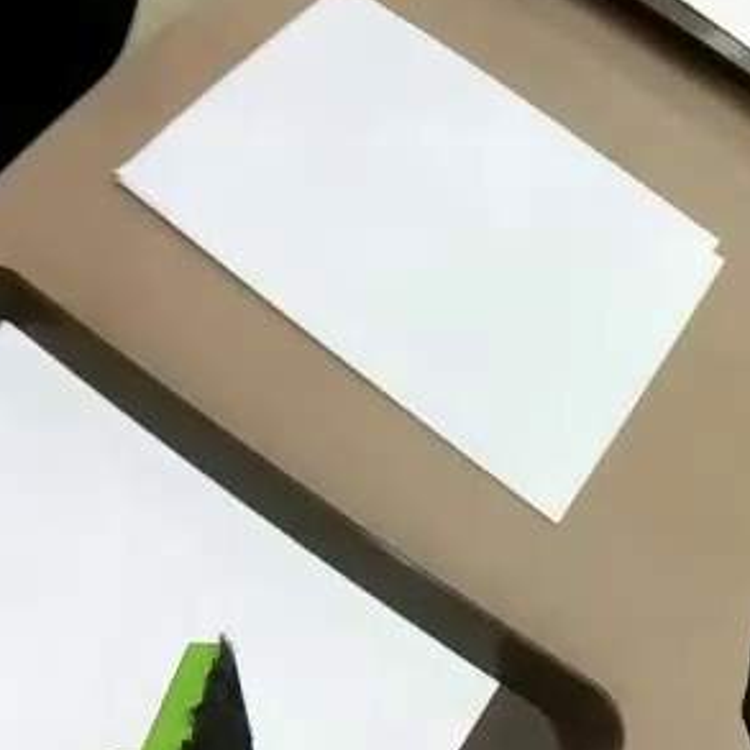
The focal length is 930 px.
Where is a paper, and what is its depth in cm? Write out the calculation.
Position in the image: (415, 216)
Edge pixels: (226, 77), (643, 386)
Size in the image = √((643 - 226)² + (386 - 77)²) = 519 px
Physical size ≈ 29.9 cm
Distance from the camera = focal length × physical size / size in the image = 930 × 29.9 / 519 = 53.6 cm
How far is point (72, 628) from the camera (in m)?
0.378
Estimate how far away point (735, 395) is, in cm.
52.2
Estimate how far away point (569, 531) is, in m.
0.464
